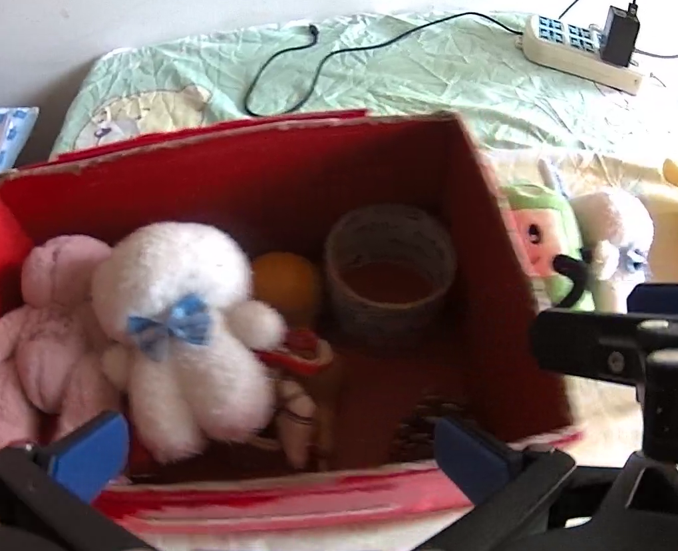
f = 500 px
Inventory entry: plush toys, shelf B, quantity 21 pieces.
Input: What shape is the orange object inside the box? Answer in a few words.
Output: Round, like a ball
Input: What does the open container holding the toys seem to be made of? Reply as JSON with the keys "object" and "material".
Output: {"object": "open container", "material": "cardboard"}
Input: If I'm looking through this camera, how far away is the blue bow seen at x=185, y=335 (cm)? Use a full sentence.
Output: From the viewpoint of this photo, the blue bow seen at x=185, y=335 is 21.9 cm away.
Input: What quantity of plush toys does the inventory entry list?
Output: The entry lists 21 pieces.
Input: Can you tell how far the spot seen at x=388, y=268 is from the camera (cm)? Use a full sentence.
Output: The spot seen at x=388, y=268 sits 35.6 cm from the camera.
Input: Tell me the distance between the camera and the pink plush bear seen at x=39, y=328. Use cm. Use a full sentence.
Output: From the lens, the pink plush bear seen at x=39, y=328 is about 23.1 cm away.
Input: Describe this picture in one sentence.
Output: A gripper is positioned over an open red box holding soft toys and a few other items, with more plush toys and a power strip on the fabric-covered surface around it.
Input: Of the spot at pixel x=463, y=548 and the spot at pixel x=370, y=357, which is a longer way from the camera? Use a full sentence.
Output: In terms of distance to the camera, between the spot at pixel x=463, y=548 and the spot at pixel x=370, y=357 the larger belongs to the spot at pixel x=370, y=357.
